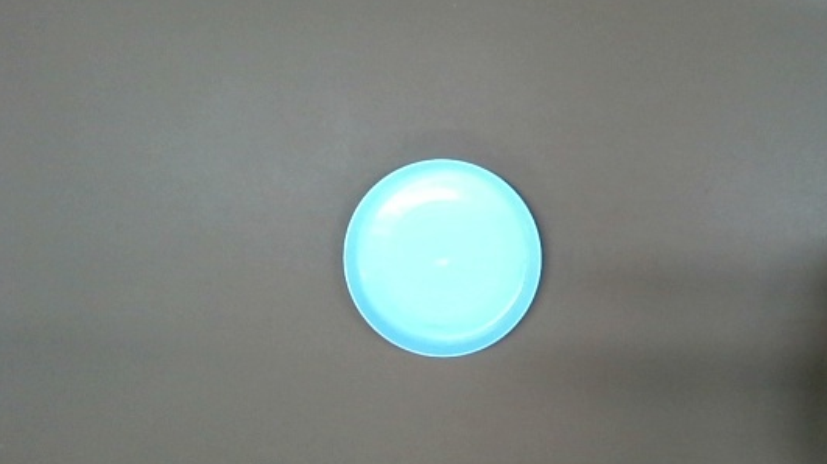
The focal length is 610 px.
Grasp planning: width of the light blue plate located at (443, 246) in millimeters? Roughly is fine. Leave out the unit.
=> 185
I'd like the distance from the camera to the light blue plate located at (443, 246). Measure in millimeters. Roughly is fine. Leave out the unit.
=> 576
